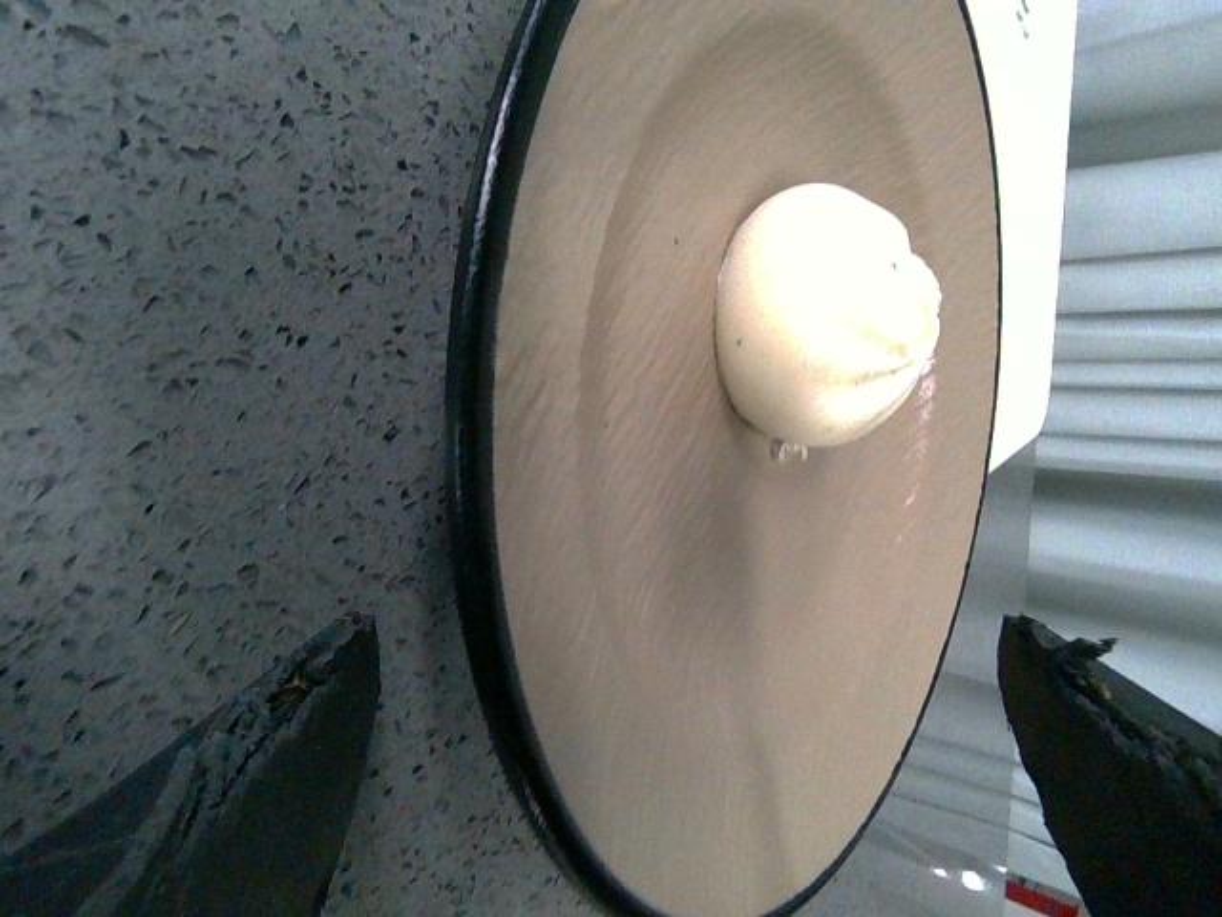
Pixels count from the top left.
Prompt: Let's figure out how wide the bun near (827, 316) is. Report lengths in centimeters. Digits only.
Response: 4.6

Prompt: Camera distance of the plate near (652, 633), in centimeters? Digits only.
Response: 15.0

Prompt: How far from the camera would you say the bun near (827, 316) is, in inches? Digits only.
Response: 5.7

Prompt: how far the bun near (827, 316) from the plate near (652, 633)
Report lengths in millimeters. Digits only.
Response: 70

